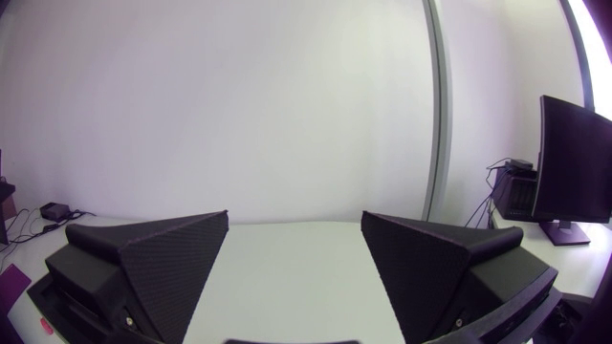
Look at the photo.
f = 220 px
Of the surface at (476, 206) and the surface at (315, 270), which has the smaller depth?
The surface at (315, 270).
Please determine whether the surface at (398, 183) is closer to the camera than the surface at (190, 44). True or false?
False.
Estimate how far from the lens the surface at (382, 32) is.
28.3 inches.
Please report the distance between the lens and the surface at (263, 98).
28.3 inches.
what is distance of the surface at (225, 172) to the camera
29.6 inches.
